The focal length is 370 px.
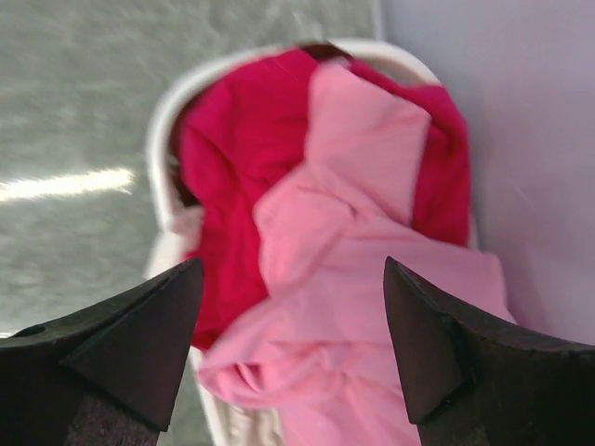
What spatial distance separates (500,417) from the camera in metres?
0.062

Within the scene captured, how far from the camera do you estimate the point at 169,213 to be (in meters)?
0.262

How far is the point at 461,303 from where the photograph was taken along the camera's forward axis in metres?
0.097

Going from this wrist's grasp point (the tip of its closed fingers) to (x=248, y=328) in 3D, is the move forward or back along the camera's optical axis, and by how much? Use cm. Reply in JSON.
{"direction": "forward", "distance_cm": 7.8}

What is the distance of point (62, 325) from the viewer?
0.081 meters

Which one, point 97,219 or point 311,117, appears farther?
point 97,219

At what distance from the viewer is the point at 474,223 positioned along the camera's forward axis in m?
0.309

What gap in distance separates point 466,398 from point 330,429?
0.201 meters

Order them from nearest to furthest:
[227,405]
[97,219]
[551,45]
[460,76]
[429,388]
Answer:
[429,388]
[551,45]
[227,405]
[460,76]
[97,219]

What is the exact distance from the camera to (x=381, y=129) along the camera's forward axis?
8.95 inches

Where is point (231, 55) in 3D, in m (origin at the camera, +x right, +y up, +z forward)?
(-0.071, 0.159, 0.349)

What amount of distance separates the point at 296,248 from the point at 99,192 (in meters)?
0.207

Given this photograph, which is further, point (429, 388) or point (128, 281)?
point (128, 281)

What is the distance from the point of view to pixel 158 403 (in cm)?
10.4

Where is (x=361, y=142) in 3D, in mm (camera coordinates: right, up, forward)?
(36, 50, 231)

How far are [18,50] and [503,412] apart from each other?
42.6 cm

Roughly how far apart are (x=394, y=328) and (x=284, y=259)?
0.133m

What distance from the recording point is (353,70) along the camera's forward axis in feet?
0.741

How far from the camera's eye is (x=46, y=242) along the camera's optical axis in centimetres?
33.0

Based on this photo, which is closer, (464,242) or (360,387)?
(360,387)

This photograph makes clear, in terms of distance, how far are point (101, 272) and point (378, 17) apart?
371 mm

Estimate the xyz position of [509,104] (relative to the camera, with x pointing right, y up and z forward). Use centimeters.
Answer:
(14.3, 8.2, 25.5)

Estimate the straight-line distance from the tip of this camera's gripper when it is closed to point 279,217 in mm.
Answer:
113

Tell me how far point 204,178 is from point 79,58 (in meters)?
0.190

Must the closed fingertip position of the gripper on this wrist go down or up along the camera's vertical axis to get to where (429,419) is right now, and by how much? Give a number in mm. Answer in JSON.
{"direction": "down", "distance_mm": 32}

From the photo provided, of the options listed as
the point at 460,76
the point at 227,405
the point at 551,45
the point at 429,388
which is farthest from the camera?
the point at 460,76

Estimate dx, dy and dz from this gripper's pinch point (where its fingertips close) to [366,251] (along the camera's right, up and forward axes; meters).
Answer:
(0.046, -0.001, 0.090)
